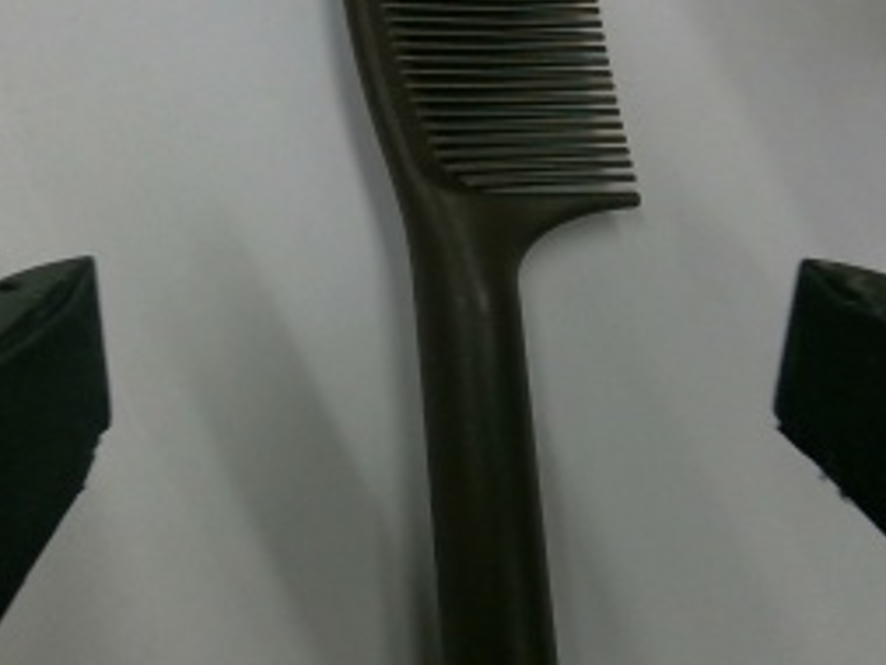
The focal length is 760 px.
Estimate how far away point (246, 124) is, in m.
0.15
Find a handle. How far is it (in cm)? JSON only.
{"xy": [474, 358], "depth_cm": 13.2}
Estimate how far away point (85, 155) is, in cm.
14.2
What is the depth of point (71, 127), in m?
0.14
